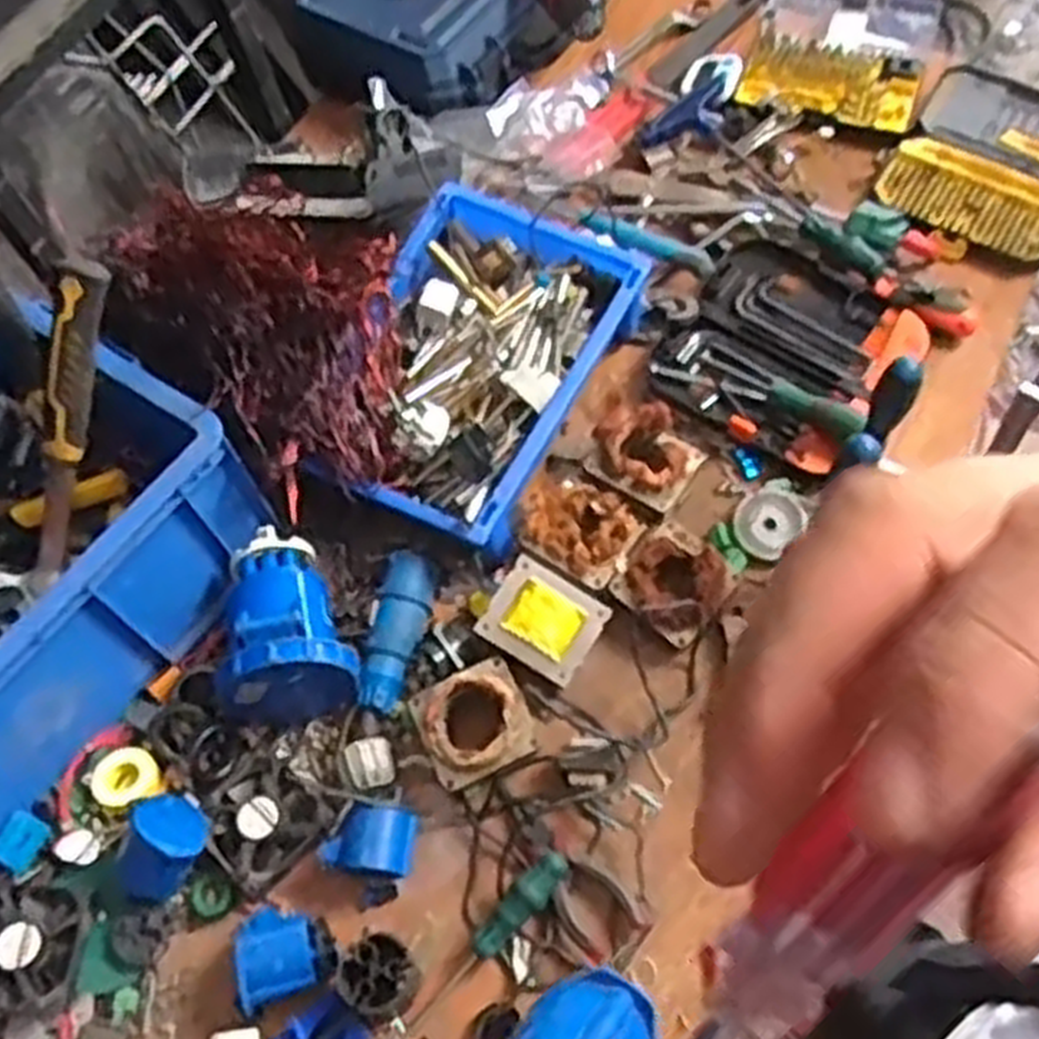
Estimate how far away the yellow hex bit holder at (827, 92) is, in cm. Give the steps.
Edges: (744, 67), (917, 103)
Physical span ≈ 19.1 cm
Apparent span = sqrt((917 - 744)^2 + (103 - 67)^2) = 177 px
Focal length ≈ 1070 px
Depth = focal length * physical span / apparent span = 1070 * 19.1 / 177 = 115.5 cm
